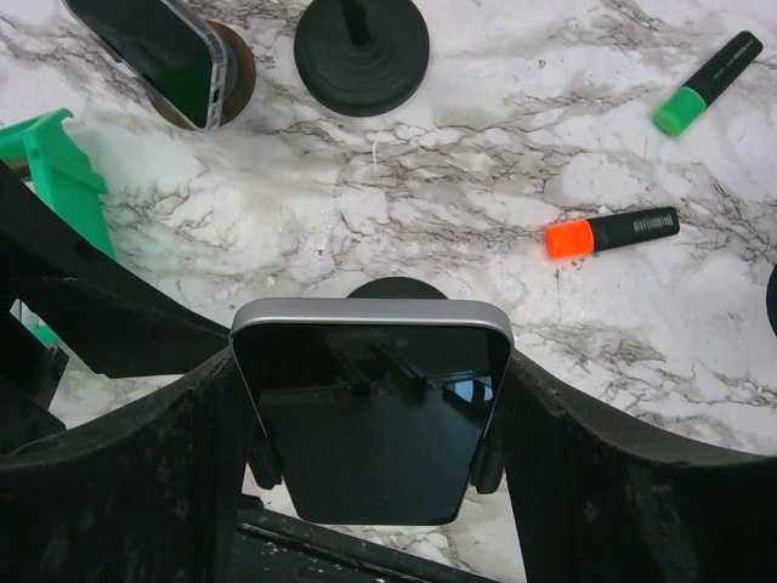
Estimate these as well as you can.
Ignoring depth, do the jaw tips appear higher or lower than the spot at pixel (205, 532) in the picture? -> higher
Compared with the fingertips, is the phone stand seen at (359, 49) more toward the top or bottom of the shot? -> top
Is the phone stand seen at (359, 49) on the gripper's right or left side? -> left
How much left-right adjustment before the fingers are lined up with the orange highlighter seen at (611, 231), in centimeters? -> right by 17.9 cm
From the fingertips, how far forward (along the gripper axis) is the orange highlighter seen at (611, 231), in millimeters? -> roughly 196 mm
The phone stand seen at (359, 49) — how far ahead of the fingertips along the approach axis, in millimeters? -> roughly 315 mm
